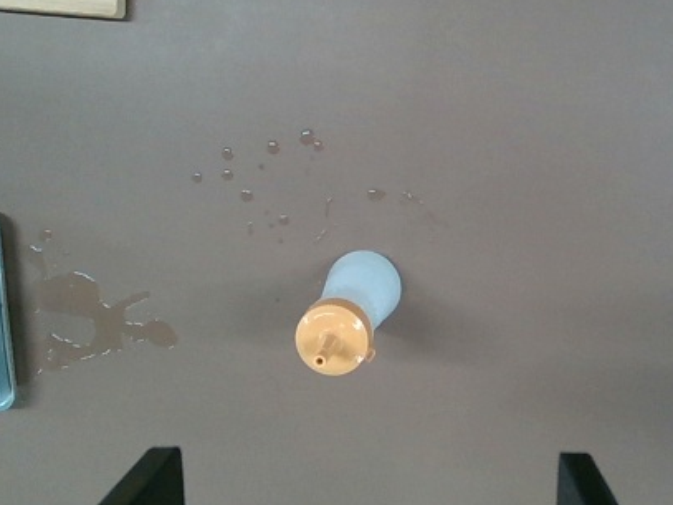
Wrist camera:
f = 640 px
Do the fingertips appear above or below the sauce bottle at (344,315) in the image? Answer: Below.
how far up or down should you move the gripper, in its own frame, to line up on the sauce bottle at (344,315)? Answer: 3.2 cm down.
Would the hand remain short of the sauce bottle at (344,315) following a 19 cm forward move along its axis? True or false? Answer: True.
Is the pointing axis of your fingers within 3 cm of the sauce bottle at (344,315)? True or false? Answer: False.
